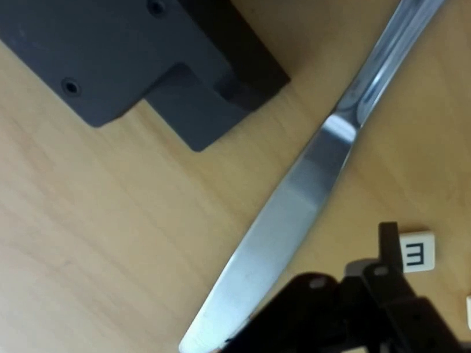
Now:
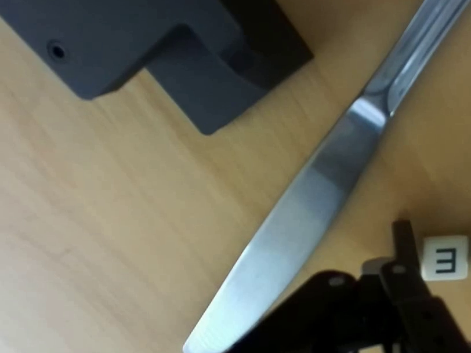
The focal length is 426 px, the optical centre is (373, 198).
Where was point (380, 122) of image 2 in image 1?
[351, 133]
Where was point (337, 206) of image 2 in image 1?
[317, 210]
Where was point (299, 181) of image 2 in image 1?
[281, 189]
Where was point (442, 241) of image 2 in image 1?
[411, 237]
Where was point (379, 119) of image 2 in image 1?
[349, 131]
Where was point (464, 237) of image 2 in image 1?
[431, 233]
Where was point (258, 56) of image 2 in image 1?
[245, 86]
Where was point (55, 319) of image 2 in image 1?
[57, 326]
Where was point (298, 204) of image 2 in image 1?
[281, 210]
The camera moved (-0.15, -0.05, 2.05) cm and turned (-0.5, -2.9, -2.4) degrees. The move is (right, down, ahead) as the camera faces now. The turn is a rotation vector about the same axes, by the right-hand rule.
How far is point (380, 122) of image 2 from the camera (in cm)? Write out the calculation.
Same point in image 1: (351, 133)
Lens distortion: small
Corrected for the turn = (351, 133) rotated by (0.5, 2.9, 2.4) degrees = (375, 129)
Parallax in y = 129 - 122 = 7 px, too small to triangulate
Depth by eye ≈ 14.8 cm
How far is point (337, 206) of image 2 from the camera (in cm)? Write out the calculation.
Same point in image 1: (317, 210)
Lens distortion: small
Corrected for the turn = (317, 210) rotated by (0.5, 2.9, 2.4) degrees = (338, 204)
Parallax in y = 204 - 206 = -2 px, too small to triangulate
Depth by eye ≈ 16.0 cm
